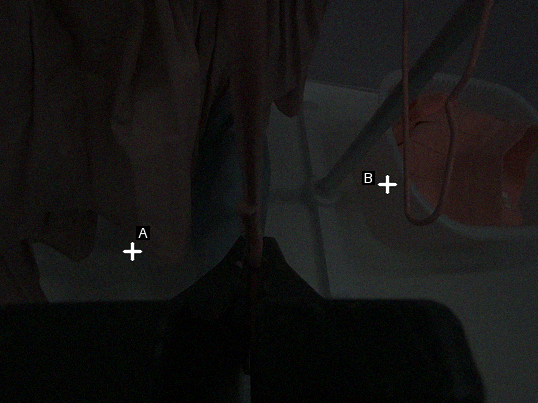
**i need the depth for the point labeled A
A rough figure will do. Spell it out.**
Forty-three centimetres

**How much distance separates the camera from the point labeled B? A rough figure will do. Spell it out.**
Forty-seven centimetres

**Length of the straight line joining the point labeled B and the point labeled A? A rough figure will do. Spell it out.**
Thirty-six centimetres

